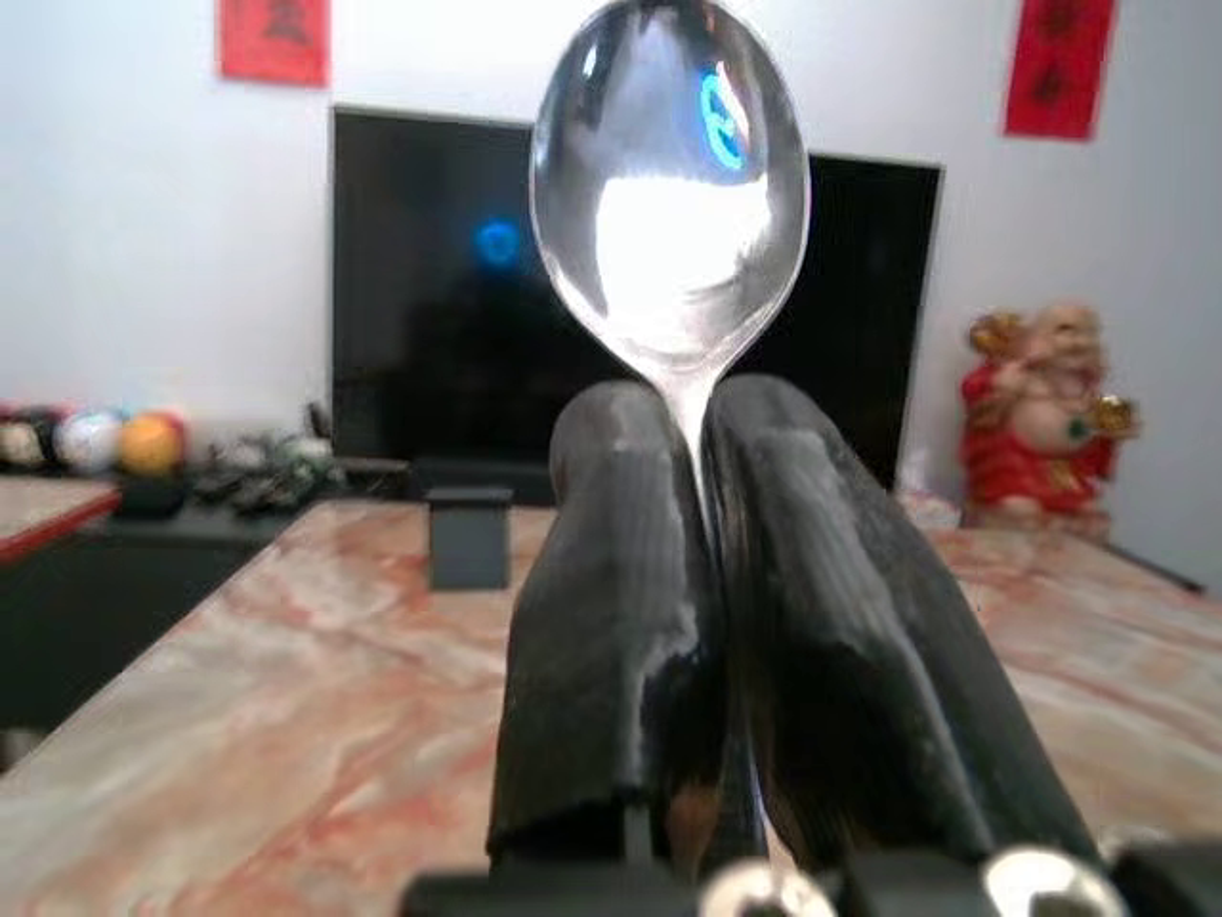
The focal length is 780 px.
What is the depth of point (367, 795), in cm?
37.9
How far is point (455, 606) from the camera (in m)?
0.615
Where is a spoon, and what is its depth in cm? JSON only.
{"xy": [669, 153], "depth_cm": 10.7}
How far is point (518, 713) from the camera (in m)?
0.070
